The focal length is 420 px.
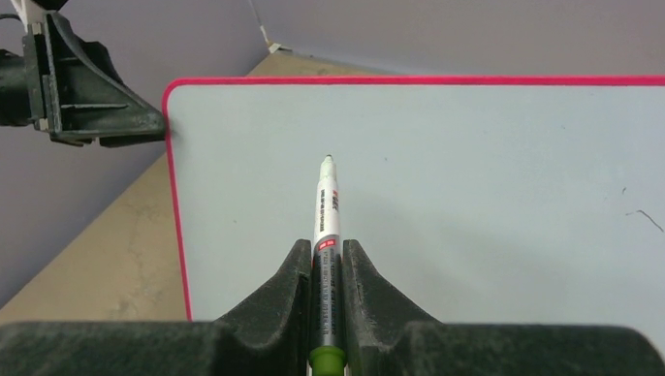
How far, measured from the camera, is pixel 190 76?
77.3 centimetres

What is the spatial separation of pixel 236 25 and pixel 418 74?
14.40 inches

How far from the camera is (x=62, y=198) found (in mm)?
648

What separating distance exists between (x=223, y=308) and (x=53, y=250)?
1.446 feet

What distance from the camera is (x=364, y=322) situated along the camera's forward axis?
0.253 ft

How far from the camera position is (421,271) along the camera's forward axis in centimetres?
32.2

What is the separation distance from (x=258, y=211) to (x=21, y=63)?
22.5 cm

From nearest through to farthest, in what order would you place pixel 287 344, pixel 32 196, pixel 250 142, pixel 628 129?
pixel 287 344 < pixel 628 129 < pixel 250 142 < pixel 32 196

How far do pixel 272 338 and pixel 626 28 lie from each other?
59.4 centimetres

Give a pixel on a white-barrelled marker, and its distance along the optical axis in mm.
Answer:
(325, 204), 173 mm

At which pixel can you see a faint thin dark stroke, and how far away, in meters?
(653, 222), 0.270 meters

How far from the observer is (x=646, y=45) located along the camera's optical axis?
494mm

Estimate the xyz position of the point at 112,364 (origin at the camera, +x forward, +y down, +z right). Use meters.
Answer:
(0.031, 0.013, -0.017)

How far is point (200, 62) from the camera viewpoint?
0.780 m

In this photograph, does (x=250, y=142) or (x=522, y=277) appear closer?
(x=522, y=277)

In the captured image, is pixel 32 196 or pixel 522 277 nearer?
pixel 522 277

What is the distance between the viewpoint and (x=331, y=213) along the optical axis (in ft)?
0.546

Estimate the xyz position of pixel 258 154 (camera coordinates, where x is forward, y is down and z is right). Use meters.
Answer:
(0.344, -0.027, -0.060)

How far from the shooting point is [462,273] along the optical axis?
0.313 metres
